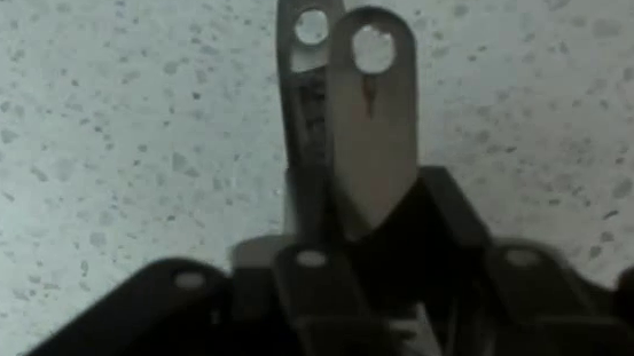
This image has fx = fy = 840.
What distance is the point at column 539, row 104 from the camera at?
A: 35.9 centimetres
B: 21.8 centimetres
B
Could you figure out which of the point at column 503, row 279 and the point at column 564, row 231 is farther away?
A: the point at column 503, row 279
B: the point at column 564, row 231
B
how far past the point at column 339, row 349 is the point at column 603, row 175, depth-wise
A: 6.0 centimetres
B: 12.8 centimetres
B
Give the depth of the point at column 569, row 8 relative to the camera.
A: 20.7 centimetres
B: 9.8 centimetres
A
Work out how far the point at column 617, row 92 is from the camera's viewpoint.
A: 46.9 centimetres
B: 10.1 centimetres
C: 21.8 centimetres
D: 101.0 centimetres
C
